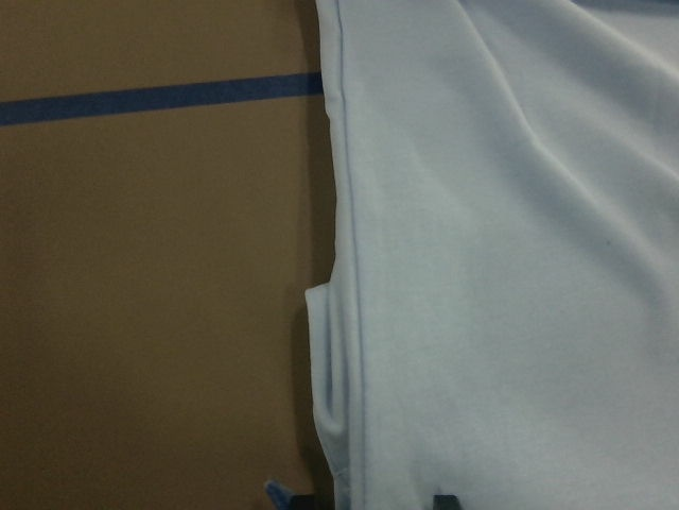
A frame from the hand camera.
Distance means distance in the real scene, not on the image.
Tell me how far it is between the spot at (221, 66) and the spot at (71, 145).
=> ~6.5cm
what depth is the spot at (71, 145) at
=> ~18.6cm
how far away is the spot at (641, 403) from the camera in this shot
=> ~18.3cm
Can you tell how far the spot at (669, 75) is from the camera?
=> ~22.0cm
